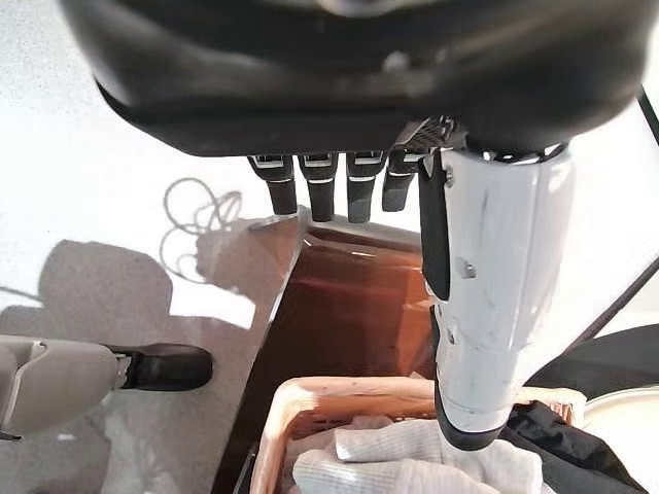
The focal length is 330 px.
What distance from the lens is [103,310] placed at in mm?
467

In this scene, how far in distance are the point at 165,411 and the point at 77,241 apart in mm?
270

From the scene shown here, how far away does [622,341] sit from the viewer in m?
0.432

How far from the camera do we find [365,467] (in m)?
0.156

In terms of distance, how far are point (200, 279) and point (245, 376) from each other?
0.543ft

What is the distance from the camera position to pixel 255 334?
534 millimetres

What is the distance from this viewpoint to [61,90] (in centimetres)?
48.0

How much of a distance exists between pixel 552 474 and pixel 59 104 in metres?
0.696

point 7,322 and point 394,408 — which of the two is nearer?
point 394,408

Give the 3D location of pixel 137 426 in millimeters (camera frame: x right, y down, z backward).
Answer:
(-285, 256, -467)

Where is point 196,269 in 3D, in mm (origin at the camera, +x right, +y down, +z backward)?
(-223, 40, -513)

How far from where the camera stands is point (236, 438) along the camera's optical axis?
19.55 inches

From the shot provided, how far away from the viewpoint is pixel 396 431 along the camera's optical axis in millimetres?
168

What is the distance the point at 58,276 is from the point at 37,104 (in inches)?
9.64

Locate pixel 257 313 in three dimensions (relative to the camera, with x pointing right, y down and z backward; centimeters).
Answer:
(-13.4, 11.3, -53.9)

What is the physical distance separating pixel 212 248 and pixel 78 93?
29.5 cm

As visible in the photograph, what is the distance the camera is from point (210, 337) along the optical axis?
0.510 metres

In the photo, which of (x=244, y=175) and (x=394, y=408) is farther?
(x=244, y=175)

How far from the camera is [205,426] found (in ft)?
1.625

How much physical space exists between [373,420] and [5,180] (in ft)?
1.837
